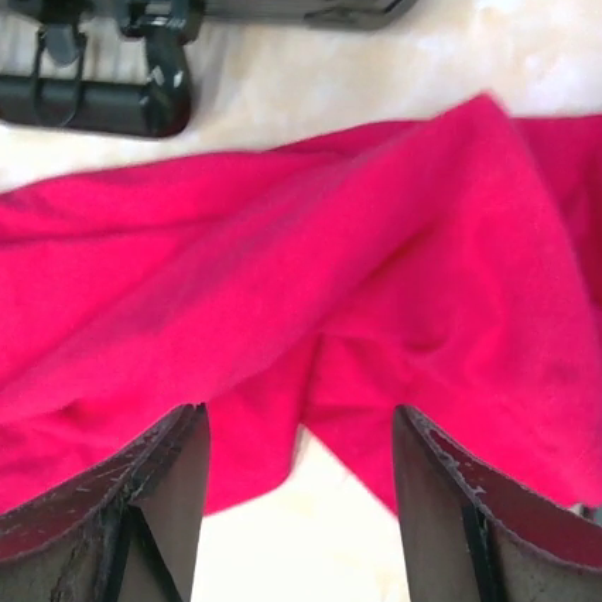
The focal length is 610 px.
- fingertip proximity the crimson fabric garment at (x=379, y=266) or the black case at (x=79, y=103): crimson fabric garment
